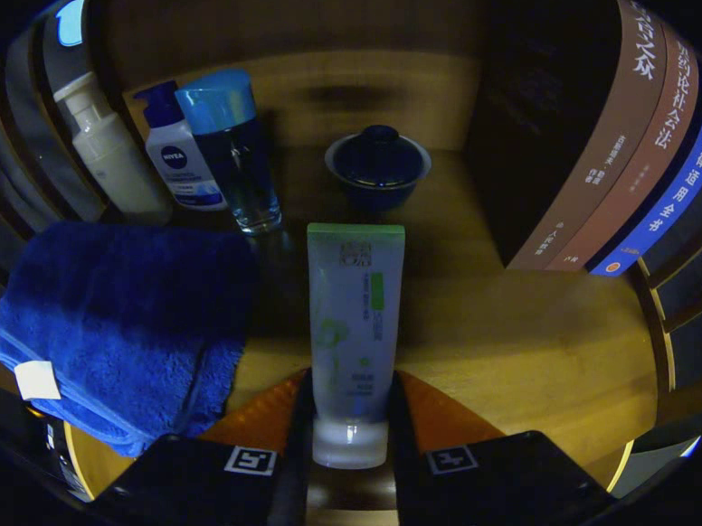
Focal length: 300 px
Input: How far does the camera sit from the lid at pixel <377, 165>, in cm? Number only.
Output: 18.0
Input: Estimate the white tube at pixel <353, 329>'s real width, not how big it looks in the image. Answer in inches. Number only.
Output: 1.3
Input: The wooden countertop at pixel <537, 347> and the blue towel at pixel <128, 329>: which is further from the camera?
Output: wooden countertop
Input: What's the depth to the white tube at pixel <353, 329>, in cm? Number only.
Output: 10.9
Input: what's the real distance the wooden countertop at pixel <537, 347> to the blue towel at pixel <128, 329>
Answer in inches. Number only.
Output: 9.1
